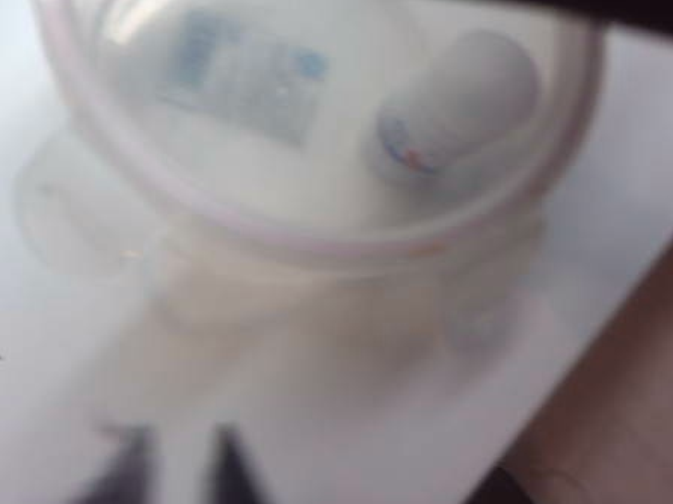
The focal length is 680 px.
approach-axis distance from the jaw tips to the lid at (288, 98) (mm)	177
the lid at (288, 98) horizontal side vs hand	right
